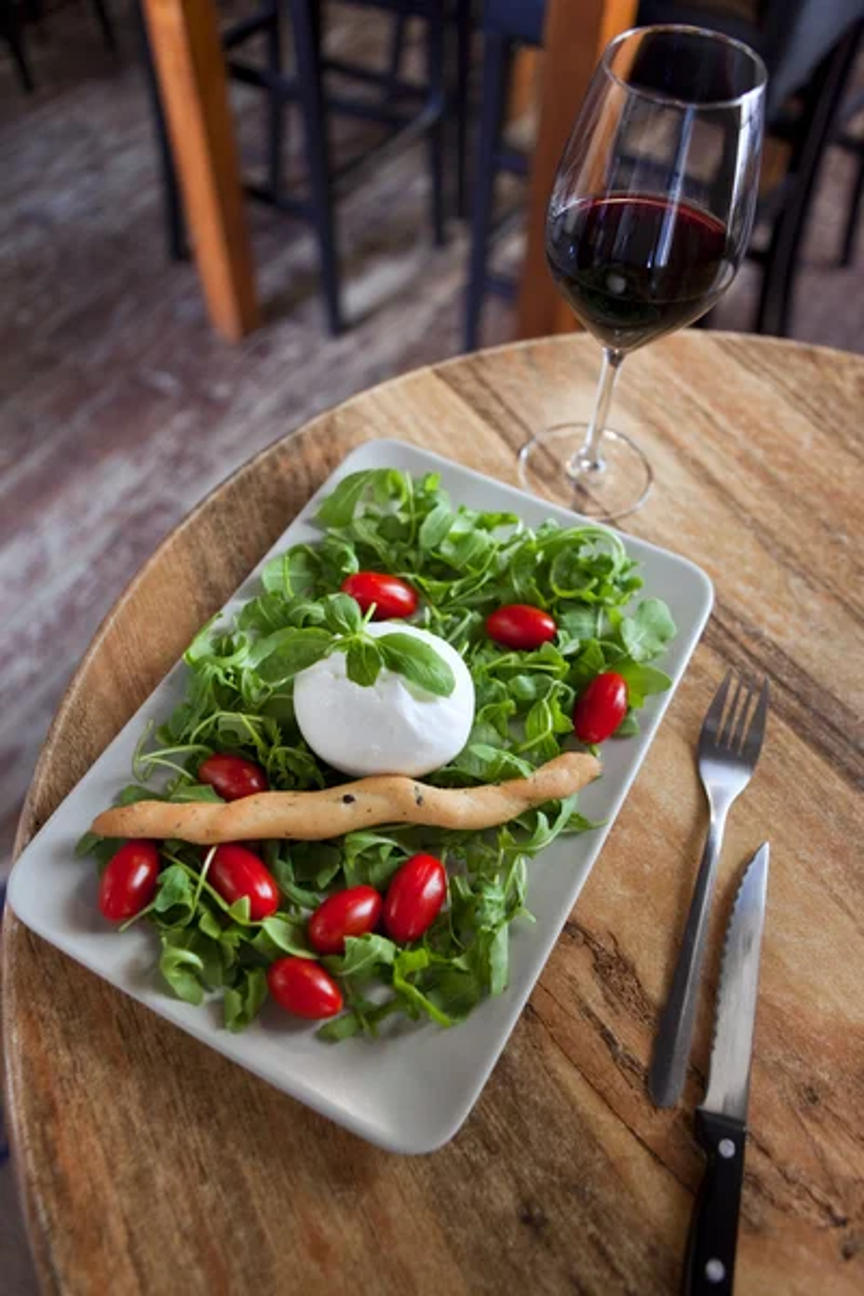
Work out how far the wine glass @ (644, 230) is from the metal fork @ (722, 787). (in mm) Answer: 244 mm.
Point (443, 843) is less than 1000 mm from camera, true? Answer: Yes.
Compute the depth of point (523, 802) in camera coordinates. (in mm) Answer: 627 mm.
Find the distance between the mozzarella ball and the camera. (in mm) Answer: 620 mm.
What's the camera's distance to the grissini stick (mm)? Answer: 609 mm.
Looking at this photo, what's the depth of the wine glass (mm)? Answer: 672 mm.
